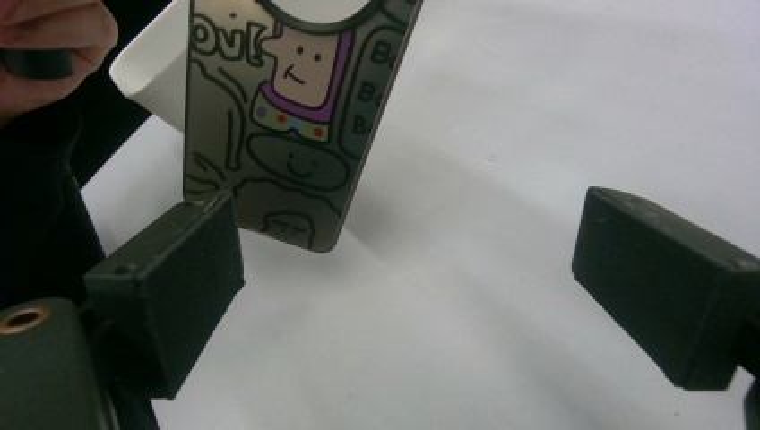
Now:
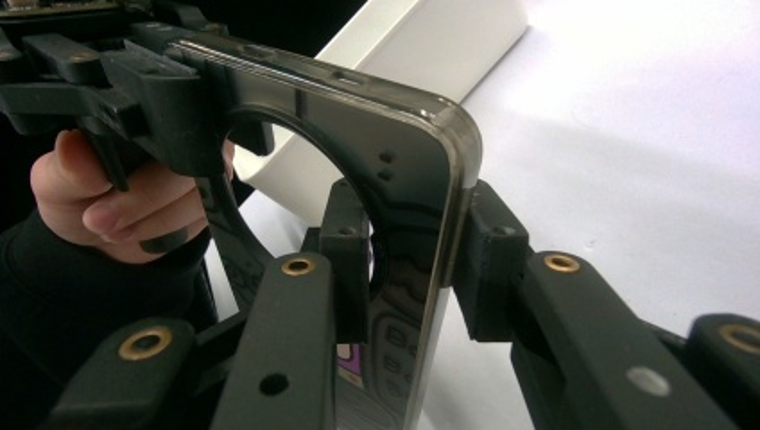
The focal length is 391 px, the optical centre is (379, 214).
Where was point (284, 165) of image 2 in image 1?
[180, 81]
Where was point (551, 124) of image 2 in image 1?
[458, 52]
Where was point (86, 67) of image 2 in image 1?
moved
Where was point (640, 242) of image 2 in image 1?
[532, 154]
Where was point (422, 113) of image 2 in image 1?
moved
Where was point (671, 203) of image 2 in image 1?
[557, 120]
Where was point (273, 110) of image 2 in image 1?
moved
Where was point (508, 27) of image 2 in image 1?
out of view
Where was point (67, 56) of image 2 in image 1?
out of view
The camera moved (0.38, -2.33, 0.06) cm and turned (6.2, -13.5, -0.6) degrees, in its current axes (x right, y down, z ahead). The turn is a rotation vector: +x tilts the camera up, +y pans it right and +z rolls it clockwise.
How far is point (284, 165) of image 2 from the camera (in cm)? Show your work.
In image 1: (180, 81)
Lens distortion: small
With the camera's turn undone = (180, 81) rotated by (-6.2, 13.5, 0.6) degrees = (290, 134)
Disparity in y = 134 − 165 = -31 px
Pixels from centre = 134 − 214 = -80 px
Depth = (focal length × move down − pixels from centre × move ahead) / disparity = (391 × (-2.33) − (-80) × 0.06) / (-31) = (-911.03 − (-4.8)) / (-31) = -906.23 / (-31) = 29.2 cm
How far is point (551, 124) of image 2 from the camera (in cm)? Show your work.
In image 1: (458, 52)
Lens distortion: small
With the camera's turn undone = (458, 52) rotated by (-6.2, 13.5, 0.6) degrees = (557, 91)
Disparity in y = 91 − 124 = -33 px
Pixels from centre = 91 − 214 = -123 px
Depth = (focal length × move down − pixels from centre × move ahead) / disparity = (391 × (-2.33) − (-123) × 0.06) / (-33) = (-911.03 − (-7.38)) / (-33) = -903.65 / (-33) = 27.4 cm
